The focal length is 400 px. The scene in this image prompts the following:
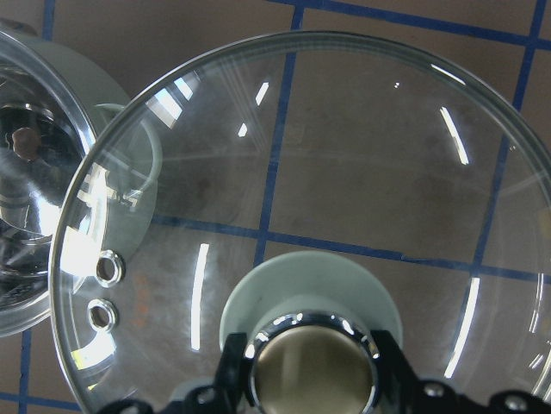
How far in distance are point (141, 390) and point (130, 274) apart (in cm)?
5.9

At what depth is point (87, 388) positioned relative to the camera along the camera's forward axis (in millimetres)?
193

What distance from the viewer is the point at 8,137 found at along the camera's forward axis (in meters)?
0.38

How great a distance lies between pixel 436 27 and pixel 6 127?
1.391 ft

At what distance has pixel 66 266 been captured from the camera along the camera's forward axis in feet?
0.65

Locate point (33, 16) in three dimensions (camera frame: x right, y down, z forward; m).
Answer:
(-0.243, -0.184, 0.387)

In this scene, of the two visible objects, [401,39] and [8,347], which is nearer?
[401,39]

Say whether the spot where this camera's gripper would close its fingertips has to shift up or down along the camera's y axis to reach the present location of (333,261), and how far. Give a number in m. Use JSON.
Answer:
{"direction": "up", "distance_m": 0.038}

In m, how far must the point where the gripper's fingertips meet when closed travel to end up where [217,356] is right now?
0.08

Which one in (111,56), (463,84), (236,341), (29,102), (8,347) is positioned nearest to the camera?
(236,341)

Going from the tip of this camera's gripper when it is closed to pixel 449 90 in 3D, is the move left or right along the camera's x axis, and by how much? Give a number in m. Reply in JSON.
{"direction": "right", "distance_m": 0.069}

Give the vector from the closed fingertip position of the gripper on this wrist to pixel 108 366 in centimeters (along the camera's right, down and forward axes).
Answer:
(-9.8, 2.2, 4.2)

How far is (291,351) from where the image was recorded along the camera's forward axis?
12.6cm

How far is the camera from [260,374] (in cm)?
12.7

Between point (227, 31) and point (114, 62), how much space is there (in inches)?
4.62

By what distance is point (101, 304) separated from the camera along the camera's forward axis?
0.20m

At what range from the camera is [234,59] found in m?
0.19

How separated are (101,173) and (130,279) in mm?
59

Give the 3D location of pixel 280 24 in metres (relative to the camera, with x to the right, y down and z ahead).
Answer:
(-0.001, -0.176, 0.389)

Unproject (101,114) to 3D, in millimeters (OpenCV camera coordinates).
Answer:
(-130, -65, 287)

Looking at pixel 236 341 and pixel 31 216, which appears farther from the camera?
pixel 31 216

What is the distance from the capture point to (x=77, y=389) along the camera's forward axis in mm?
191

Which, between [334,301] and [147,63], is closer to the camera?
[334,301]

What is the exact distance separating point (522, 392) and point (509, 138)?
13.2 centimetres

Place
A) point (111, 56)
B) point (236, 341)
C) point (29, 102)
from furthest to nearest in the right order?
point (111, 56), point (29, 102), point (236, 341)

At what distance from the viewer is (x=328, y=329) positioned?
127mm

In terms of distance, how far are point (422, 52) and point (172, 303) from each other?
0.18m
